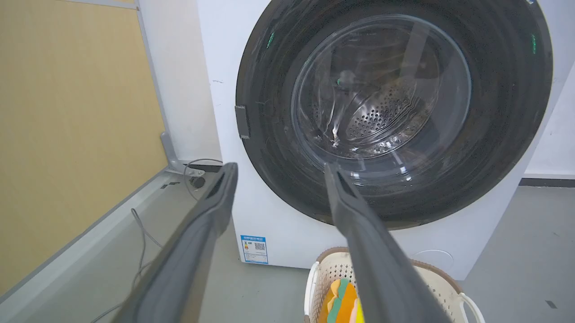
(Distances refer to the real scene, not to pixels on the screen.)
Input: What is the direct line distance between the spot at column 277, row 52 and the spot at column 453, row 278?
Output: The distance from the spot at column 277, row 52 to the spot at column 453, row 278 is 0.692 metres.
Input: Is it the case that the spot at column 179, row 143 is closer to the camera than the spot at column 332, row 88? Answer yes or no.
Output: no
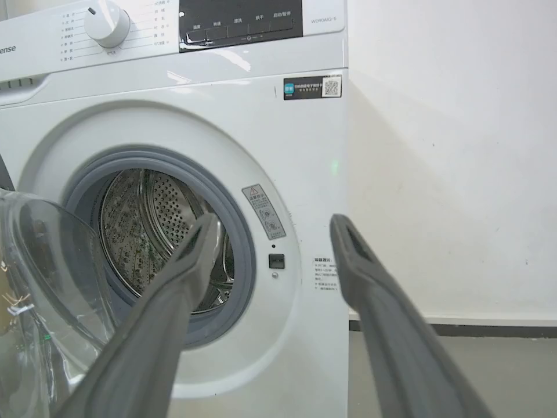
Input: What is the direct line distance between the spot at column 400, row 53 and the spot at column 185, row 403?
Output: The distance from the spot at column 400, row 53 to the spot at column 185, row 403 is 0.917 metres.
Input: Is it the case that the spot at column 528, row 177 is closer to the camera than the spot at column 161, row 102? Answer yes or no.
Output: no
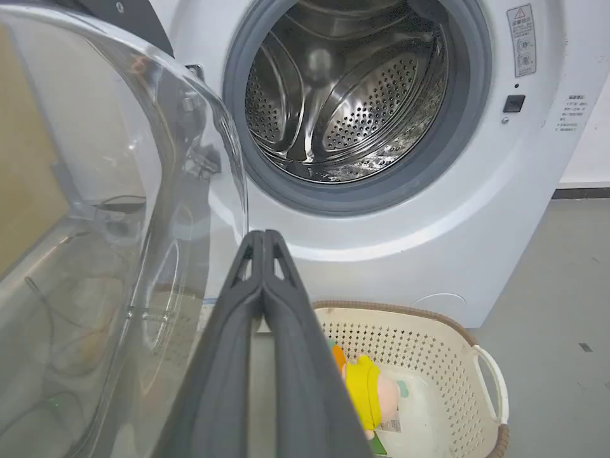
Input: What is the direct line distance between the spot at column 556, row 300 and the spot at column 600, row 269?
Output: The distance from the spot at column 556, row 300 to the spot at column 600, row 269 is 0.205 metres.
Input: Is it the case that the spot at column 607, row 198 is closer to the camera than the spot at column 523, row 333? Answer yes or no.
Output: no
